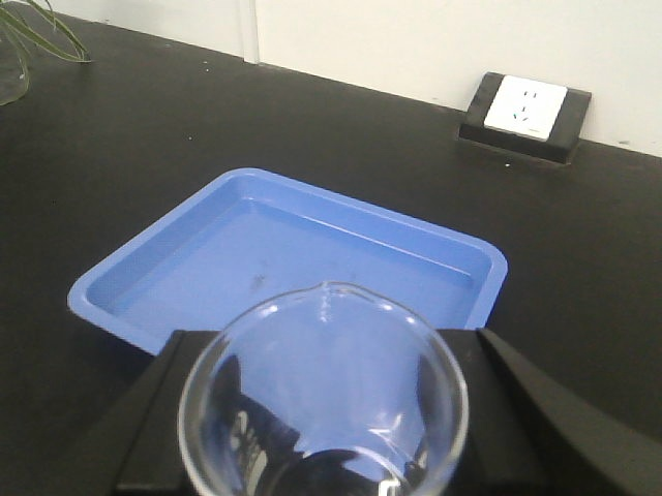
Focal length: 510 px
Q: I need to know: is the spot at (x=55, y=175) nearer the camera than the spot at (x=532, y=303) is?
A) Yes
B) No
A: B
Q: Which object, the spot at (x=491, y=97) or the spot at (x=290, y=70), has more distance to the camera?
A) the spot at (x=290, y=70)
B) the spot at (x=491, y=97)
A: A
Q: From where this photo was taken, how far away is the spot at (x=550, y=406)?
A) 16 centimeters
B) 8 centimeters
A: B
Q: Need depth of the spot at (x=320, y=33) from the camera.
A) 11 centimeters
B) 87 centimeters
C) 44 centimeters
D) 22 centimeters
A: B
Q: The spot at (x=55, y=175) is how far from the spot at (x=532, y=303)?
A) 29 centimeters
B) 57 centimeters
A: B
